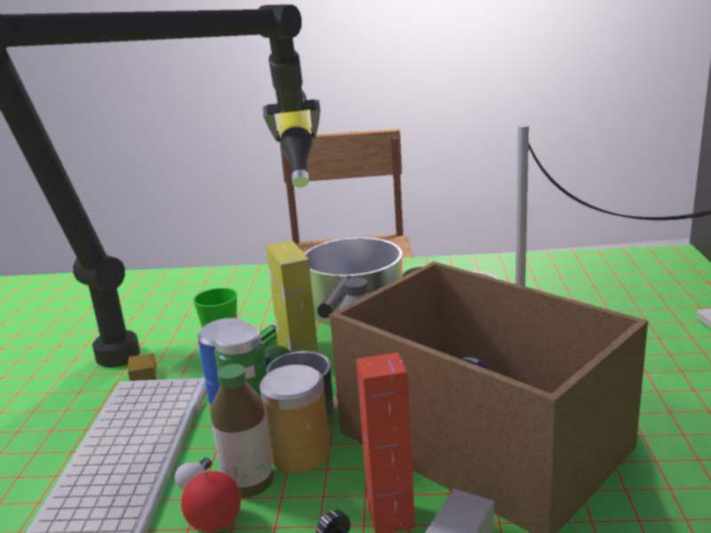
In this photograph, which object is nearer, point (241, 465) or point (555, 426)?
point (555, 426)

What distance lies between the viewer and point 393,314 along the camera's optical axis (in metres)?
0.954

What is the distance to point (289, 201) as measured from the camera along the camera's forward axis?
2.610 metres

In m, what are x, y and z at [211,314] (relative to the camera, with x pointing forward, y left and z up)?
(1.140, 0.223, -0.075)

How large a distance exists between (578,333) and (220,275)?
0.789m

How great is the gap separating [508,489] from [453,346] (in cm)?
28.8

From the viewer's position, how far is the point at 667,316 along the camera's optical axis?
3.827 ft

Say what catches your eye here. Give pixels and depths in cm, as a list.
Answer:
- box (387, 441): 72.7 cm
- keyboard (123, 460): 89.2 cm
- bottle (296, 143): 137.0 cm

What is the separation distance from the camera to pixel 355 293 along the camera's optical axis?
94.1cm

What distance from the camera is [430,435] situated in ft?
2.688

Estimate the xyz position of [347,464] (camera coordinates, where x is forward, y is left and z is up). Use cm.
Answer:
(88.3, 1.0, -23.8)

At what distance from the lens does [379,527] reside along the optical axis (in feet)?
2.514

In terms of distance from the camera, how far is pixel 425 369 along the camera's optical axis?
31.07 inches

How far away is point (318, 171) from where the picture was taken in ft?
8.469

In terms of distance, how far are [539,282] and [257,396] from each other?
67.4 cm

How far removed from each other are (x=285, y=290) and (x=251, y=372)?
0.514ft

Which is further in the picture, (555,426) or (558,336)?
(558,336)

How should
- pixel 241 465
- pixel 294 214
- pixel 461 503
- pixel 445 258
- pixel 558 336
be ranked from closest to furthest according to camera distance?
1. pixel 461 503
2. pixel 241 465
3. pixel 558 336
4. pixel 445 258
5. pixel 294 214
